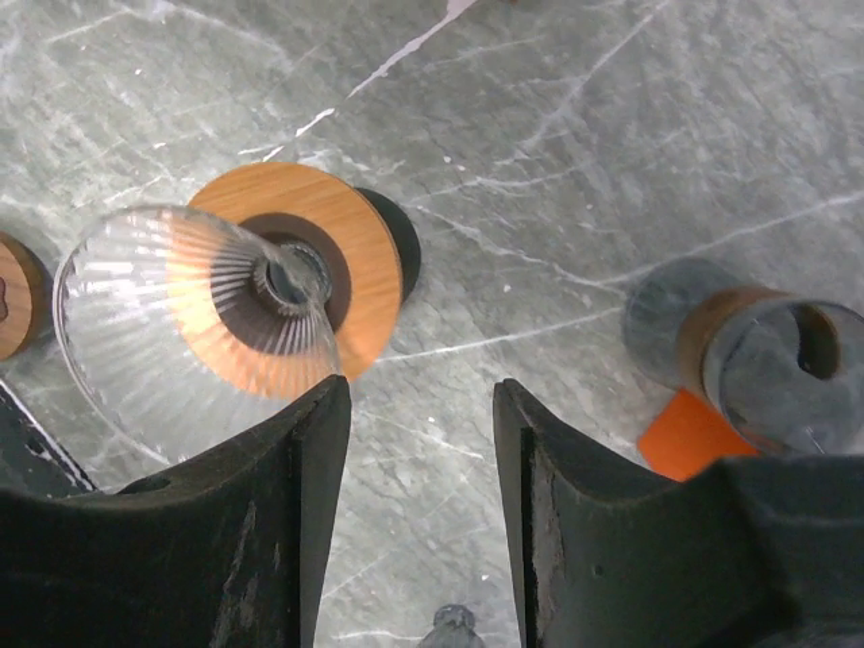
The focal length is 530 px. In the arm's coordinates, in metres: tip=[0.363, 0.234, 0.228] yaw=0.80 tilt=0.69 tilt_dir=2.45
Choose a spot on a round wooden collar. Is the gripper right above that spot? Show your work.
Round wooden collar: pixel (22, 284)
Going straight down, the gripper lands at: (459, 284)
Error right in the picture: about -0.290 m
Error up in the picture: about 0.000 m
Picture right, in the arm's axes = (cos(yaw), sin(yaw)) = (cos(0.80), sin(0.80)) = (0.697, 0.717)
Picture up, in the arm's axes = (-sin(yaw), cos(yaw)) = (-0.717, 0.697)
Move = error right * picture right + error up * picture up = -0.290 * (0.697, 0.717) + 0.000 * (-0.717, 0.697) = (-0.202, -0.208) m
Target = tip + move = (0.363, 0.234) + (-0.202, -0.208) = (0.161, 0.026) m
Distance to move = sqrt((-0.202)^2 + (-0.208)^2) = 0.290 m
Lined up (within 0.02 m)? 0.290 >= 0.02, so no
